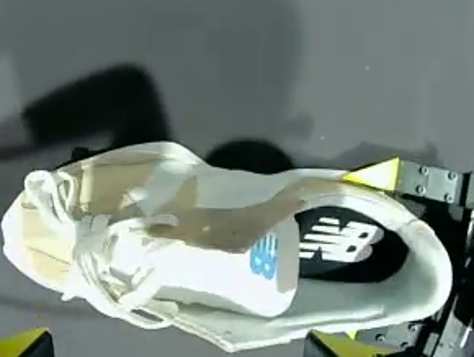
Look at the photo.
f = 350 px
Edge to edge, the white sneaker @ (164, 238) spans 9.2 cm.
